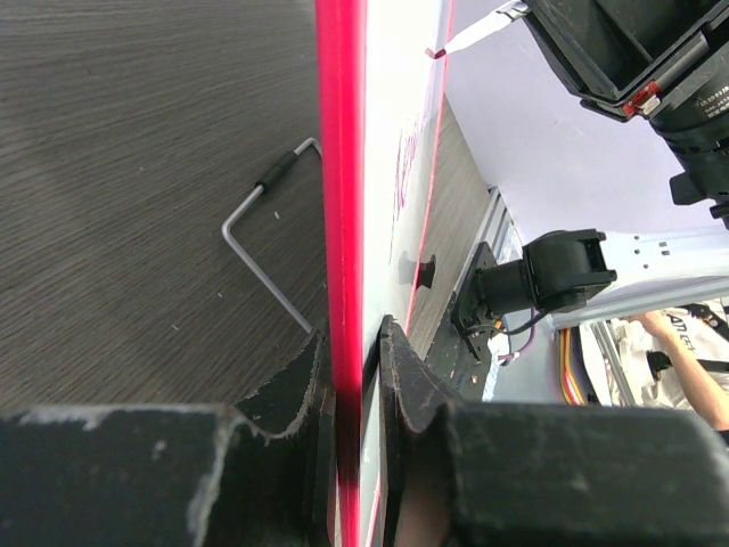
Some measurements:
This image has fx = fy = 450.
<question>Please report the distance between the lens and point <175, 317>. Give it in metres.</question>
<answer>0.229m.</answer>
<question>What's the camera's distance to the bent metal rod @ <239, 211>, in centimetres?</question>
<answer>28.4cm.</answer>
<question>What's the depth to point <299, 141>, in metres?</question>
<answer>0.359m.</answer>
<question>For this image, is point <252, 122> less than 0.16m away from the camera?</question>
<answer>No.</answer>
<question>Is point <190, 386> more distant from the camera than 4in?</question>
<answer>Yes.</answer>
